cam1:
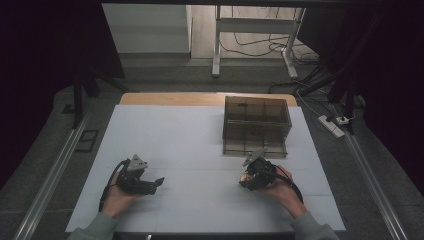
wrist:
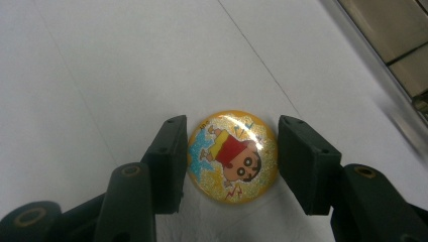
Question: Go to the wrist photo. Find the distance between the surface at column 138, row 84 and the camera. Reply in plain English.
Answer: About 11.6 cm.

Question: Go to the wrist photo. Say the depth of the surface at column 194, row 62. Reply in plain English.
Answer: Estimated at 11.9 cm.

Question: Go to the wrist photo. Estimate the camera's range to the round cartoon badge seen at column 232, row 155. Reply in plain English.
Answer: Depth: 8.7 cm.

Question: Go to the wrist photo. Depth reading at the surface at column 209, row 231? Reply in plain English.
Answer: Maybe 10.2 cm.

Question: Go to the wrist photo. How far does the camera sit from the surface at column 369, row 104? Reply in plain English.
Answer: The surface at column 369, row 104 sits about 11.4 cm away.

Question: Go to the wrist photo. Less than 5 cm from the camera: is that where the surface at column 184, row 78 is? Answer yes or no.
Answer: no

